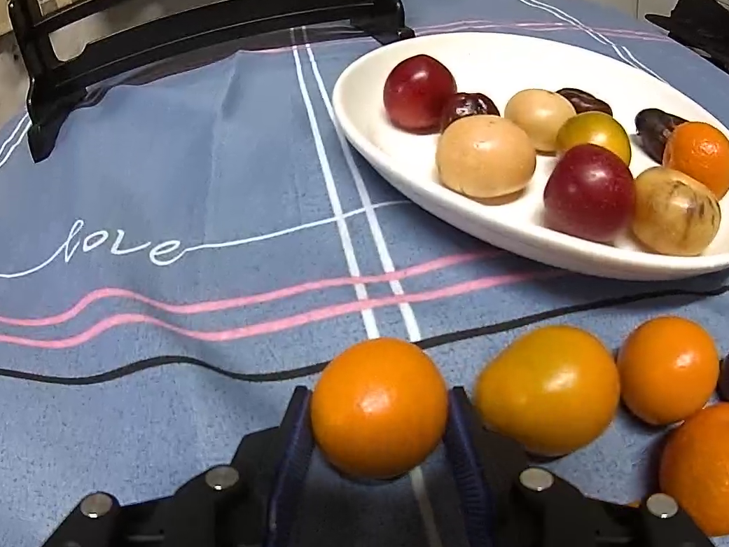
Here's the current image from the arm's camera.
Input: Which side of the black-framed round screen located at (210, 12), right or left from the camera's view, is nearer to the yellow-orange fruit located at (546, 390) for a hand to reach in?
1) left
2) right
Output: 2) right
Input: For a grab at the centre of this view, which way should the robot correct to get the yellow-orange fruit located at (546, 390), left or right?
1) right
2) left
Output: 1) right
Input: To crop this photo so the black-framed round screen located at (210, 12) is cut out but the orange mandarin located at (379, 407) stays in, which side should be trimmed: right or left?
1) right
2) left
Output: 2) left
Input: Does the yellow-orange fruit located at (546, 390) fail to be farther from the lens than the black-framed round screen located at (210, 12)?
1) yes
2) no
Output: 1) yes
